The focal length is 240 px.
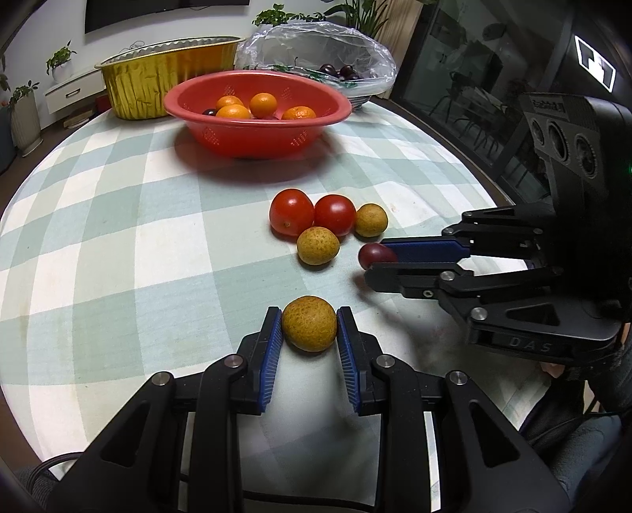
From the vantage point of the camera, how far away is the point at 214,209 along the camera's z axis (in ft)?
0.563

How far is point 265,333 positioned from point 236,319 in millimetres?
38

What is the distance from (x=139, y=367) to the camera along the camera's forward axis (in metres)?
0.097

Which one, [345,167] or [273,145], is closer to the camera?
[273,145]

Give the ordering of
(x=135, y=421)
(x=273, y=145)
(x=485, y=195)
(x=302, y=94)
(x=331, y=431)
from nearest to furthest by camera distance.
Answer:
1. (x=135, y=421)
2. (x=331, y=431)
3. (x=273, y=145)
4. (x=302, y=94)
5. (x=485, y=195)

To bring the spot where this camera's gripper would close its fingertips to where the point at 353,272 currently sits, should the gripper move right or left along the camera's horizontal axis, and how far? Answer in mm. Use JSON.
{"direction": "right", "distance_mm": 31}

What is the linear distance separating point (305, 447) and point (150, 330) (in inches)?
4.08

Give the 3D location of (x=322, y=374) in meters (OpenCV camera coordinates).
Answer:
(0.007, 0.065, 0.119)

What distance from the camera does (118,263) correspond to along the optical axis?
127mm

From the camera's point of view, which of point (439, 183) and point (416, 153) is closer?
point (439, 183)

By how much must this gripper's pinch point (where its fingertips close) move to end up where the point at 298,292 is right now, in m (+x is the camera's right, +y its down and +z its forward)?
(-0.006, -0.011, 0.016)

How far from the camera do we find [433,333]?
0.481ft

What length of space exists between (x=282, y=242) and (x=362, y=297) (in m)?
0.066

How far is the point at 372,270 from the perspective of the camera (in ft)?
0.434

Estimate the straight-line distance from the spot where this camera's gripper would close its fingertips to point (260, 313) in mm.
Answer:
27

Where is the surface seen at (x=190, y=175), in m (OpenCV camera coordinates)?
(-0.104, -0.069, 0.190)

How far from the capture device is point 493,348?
6.9cm

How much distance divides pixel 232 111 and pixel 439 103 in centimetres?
271.3

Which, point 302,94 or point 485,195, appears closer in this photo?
point 302,94

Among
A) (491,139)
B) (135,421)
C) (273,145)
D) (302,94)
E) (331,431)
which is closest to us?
(135,421)

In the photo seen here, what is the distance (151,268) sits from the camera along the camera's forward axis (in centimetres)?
13.2

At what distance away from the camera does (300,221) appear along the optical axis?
156mm

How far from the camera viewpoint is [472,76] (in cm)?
150.9

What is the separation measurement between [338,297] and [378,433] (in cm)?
8.7

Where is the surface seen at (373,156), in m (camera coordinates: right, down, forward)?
(0.078, -0.117, 0.271)

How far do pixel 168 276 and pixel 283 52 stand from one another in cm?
41.9

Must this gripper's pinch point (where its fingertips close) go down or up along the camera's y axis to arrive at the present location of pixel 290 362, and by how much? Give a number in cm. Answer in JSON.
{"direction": "down", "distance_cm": 2.3}
